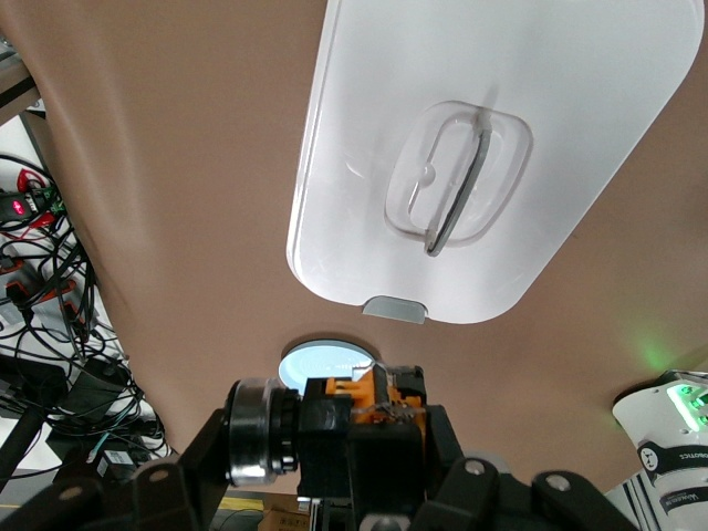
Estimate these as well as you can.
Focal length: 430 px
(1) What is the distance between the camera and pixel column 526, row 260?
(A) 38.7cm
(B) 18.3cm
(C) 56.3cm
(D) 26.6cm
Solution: (A) 38.7cm
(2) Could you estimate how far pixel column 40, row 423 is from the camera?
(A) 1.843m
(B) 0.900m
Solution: (B) 0.900m
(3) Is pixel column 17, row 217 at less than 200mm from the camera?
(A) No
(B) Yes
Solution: (A) No
